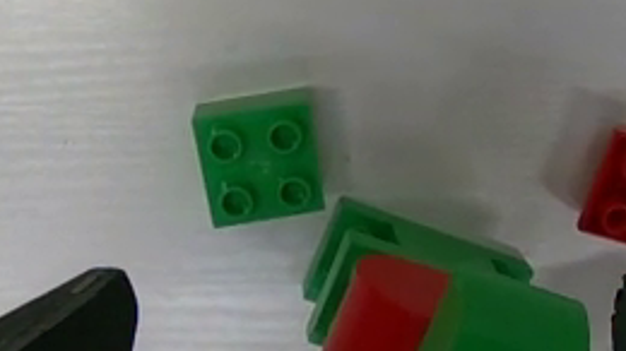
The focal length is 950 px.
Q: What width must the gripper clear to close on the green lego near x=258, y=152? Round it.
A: Roughly 3 centimeters.
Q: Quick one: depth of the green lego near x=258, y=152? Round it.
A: Roughly 26 centimeters.
